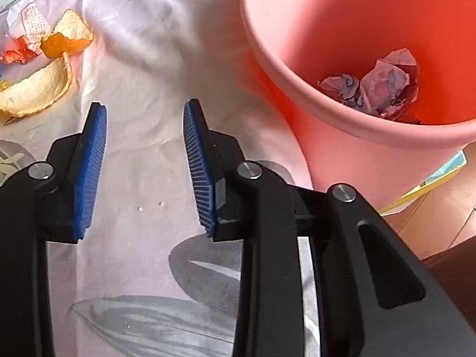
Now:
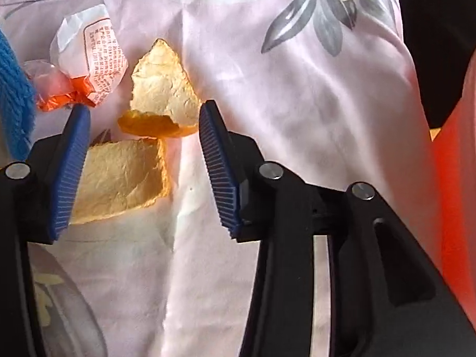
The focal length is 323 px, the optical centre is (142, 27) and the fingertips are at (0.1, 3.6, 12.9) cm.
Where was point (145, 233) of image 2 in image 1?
[66, 111]
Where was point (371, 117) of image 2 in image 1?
[193, 11]
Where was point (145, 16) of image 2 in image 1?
[62, 2]
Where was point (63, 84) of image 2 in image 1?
[13, 43]
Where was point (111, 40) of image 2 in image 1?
[36, 13]
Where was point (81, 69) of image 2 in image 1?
[21, 32]
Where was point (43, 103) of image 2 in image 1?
[3, 58]
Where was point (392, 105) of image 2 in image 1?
[208, 1]
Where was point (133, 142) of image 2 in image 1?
[54, 62]
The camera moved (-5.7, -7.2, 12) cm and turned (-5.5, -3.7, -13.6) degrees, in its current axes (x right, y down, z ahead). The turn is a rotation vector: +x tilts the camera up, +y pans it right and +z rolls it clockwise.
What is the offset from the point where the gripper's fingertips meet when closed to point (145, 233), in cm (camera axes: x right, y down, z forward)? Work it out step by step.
Match in image 1: (66, 111)
Lens distortion: too large to triangulate
Depth by eye ≈ 13.3 cm
Right of the camera ≈ 0.1 cm
Down from the camera ≈ 10.0 cm
From the fingertips = (right, down, depth) − fingertips = (0.1, 10.0, 13.3) − (0.1, 3.6, 12.9) = (0.0, 6.4, 0.4) cm
Would the fingertips close on that exact spot? no
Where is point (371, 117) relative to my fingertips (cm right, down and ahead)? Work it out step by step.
Match in image 1: (193, 11)
Lens distortion: too large to triangulate
Depth by eye ≈ 13.3 cm
Right of the camera ≈ 12.0 cm
Down from the camera ≈ 4.7 cm
From the fingertips = (right, down, depth) − fingertips = (12.0, 4.7, 13.3) − (0.1, 3.6, 12.9) = (11.9, 1.1, 0.4) cm
Would the fingertips close on that exact spot? no
